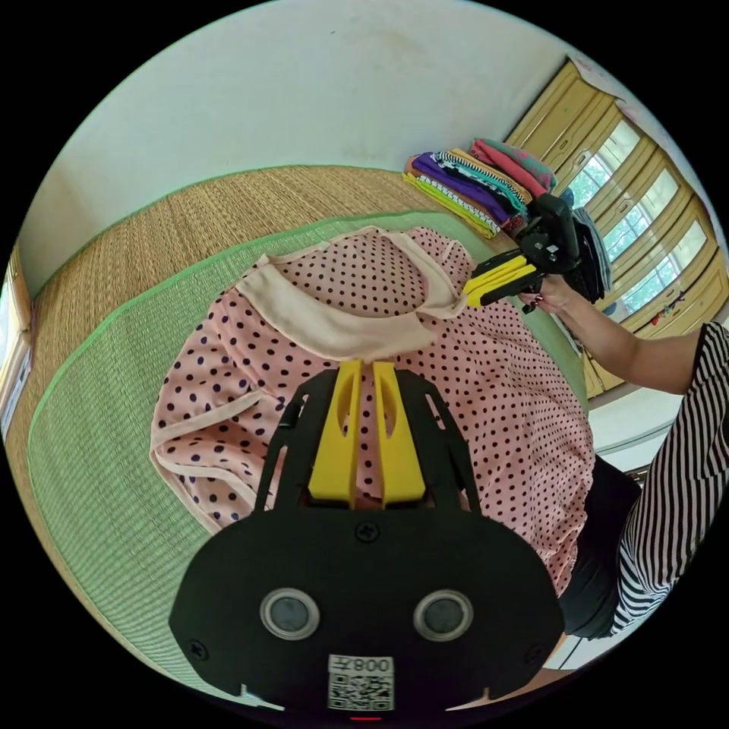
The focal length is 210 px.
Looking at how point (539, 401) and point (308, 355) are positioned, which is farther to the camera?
point (539, 401)

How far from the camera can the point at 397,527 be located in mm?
48

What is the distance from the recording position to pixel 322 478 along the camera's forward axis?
0.066 meters

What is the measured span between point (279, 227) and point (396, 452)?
33.4cm

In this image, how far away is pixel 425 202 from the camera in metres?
0.498

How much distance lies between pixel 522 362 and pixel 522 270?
0.179m

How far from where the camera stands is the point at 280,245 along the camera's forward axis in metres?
0.239

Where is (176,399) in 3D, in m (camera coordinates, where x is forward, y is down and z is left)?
(0.128, 0.022, 0.152)

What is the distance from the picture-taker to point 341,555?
41 millimetres

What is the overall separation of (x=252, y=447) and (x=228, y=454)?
0.021 m

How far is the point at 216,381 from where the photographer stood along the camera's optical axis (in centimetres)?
14.8

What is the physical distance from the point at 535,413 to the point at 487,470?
14.3 centimetres

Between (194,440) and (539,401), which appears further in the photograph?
(539,401)

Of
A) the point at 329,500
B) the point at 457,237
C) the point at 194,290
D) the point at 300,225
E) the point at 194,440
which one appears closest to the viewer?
the point at 329,500

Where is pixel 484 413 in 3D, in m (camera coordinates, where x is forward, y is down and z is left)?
(0.233, 0.050, -0.140)

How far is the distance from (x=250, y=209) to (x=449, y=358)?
37.3 cm

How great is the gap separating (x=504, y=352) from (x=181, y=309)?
42.6 cm

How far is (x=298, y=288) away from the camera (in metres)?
0.214

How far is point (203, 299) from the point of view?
0.586 feet

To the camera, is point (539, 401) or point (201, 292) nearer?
point (201, 292)

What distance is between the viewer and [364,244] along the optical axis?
289 mm

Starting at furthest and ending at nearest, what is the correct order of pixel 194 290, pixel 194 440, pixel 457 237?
pixel 457 237 → pixel 194 290 → pixel 194 440

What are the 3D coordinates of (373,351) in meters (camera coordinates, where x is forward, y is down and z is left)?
(0.219, -0.022, -0.006)
